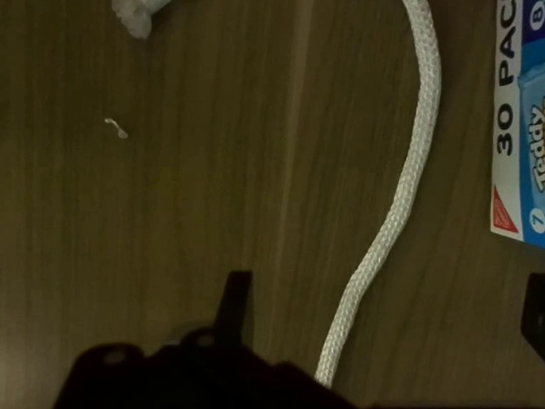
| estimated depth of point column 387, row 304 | 14.1 inches |
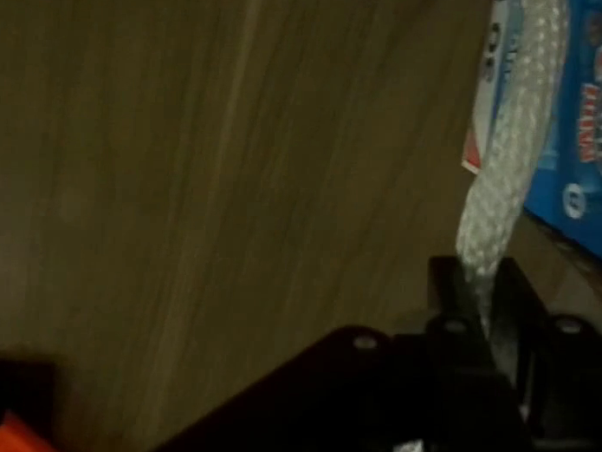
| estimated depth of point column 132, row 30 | 14.1 inches |
